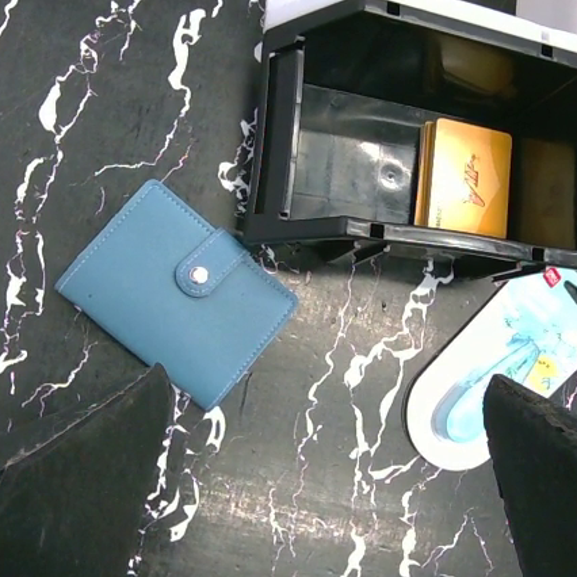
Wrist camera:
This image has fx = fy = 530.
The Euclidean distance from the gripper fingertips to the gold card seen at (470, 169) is 23.2 cm.
